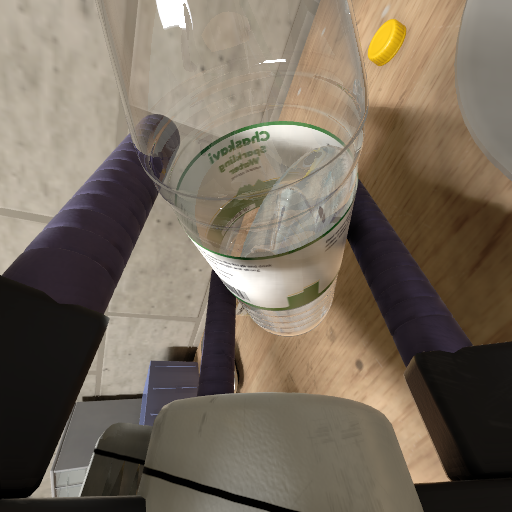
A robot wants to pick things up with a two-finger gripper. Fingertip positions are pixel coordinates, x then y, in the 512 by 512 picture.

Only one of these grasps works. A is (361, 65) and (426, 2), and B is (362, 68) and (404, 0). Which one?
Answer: A

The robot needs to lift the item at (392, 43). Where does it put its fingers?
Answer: [[367, 76], [414, 7]]

